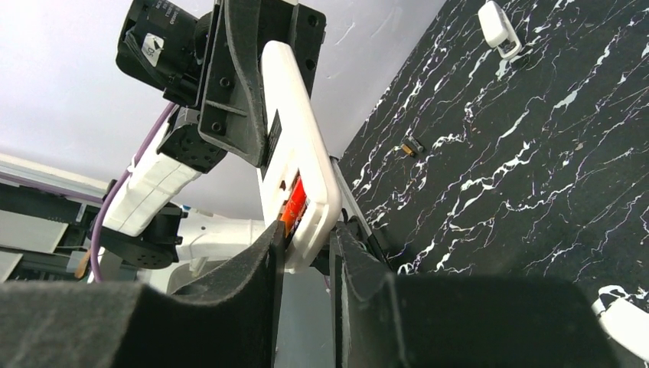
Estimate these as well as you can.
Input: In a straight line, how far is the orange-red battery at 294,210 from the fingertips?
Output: approx. 0.018 meters
